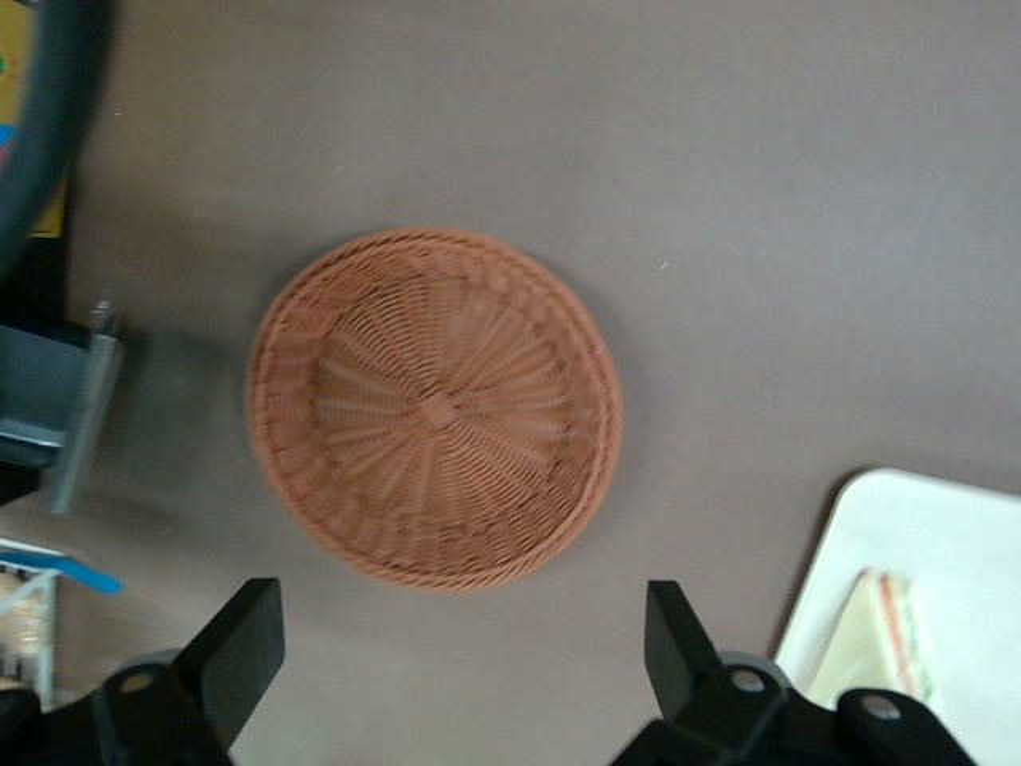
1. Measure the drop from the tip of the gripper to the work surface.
About 0.359 m
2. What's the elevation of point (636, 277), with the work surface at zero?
About 0.000 m
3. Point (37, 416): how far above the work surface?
About 0.062 m
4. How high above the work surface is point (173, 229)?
About 0.000 m
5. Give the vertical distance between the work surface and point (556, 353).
About 0.017 m
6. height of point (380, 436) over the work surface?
About 0.015 m
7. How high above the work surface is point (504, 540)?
About 0.032 m
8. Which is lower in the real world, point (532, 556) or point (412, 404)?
Point (412, 404)
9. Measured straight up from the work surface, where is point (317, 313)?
About 0.033 m
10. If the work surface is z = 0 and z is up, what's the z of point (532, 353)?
About 0.016 m
